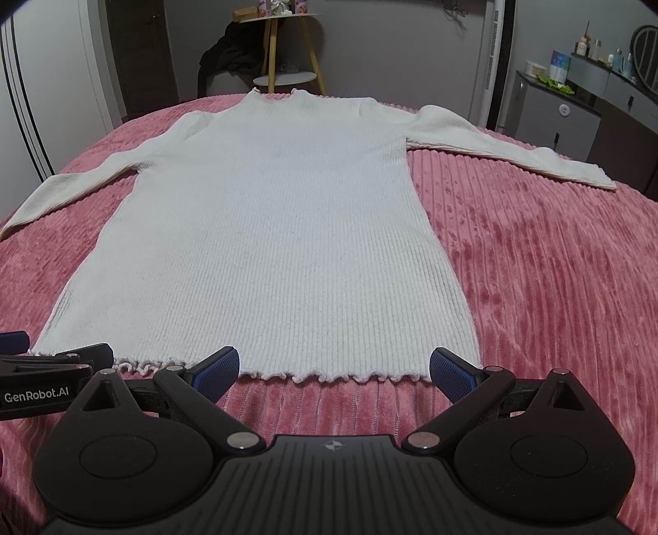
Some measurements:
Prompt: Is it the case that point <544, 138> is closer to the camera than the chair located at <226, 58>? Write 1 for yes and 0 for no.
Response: 1

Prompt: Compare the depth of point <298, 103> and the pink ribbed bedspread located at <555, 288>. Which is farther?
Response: Point <298, 103>.

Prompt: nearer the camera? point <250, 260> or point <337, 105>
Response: Point <250, 260>.

